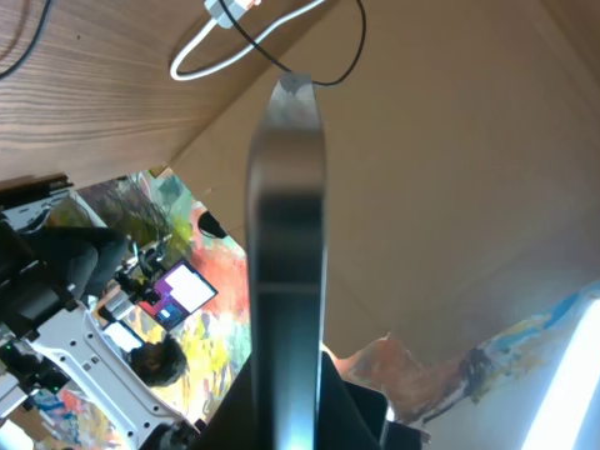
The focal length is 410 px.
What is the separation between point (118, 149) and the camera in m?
0.641

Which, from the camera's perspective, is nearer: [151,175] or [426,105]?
[426,105]

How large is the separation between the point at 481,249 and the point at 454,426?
2158 mm

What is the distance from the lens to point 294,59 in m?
0.836

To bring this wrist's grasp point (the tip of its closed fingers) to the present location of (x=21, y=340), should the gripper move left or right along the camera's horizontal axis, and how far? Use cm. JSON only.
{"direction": "left", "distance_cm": 29.6}

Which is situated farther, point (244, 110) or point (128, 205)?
point (128, 205)

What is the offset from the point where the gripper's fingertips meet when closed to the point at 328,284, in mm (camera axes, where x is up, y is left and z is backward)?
(-108, -70, -881)

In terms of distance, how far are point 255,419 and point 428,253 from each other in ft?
2.934

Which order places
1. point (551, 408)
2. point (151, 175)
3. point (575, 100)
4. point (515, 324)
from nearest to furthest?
1. point (575, 100)
2. point (515, 324)
3. point (551, 408)
4. point (151, 175)

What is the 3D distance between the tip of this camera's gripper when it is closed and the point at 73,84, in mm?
418

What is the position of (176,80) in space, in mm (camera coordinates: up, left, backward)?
(207, 177, -577)

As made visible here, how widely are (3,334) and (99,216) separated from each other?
215.4 cm

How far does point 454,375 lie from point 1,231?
2771 mm

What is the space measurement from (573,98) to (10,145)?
0.893m

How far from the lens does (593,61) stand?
2.379ft

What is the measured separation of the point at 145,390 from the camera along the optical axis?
45.0 cm

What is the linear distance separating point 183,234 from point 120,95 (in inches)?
84.19

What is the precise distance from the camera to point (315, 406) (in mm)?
62

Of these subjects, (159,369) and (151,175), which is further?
(151,175)

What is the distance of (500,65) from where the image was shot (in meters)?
0.770

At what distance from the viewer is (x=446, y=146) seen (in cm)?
83.4

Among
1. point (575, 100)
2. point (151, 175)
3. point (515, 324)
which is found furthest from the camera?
point (151, 175)

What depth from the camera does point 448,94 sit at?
803mm

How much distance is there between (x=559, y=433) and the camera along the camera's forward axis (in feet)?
6.143

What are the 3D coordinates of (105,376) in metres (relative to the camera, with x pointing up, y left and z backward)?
(-0.167, 0.214, -0.438)

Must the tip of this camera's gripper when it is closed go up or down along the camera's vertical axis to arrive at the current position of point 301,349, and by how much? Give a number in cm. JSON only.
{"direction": "up", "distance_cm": 1.6}

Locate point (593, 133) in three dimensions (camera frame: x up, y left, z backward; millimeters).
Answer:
(173, -551, -766)
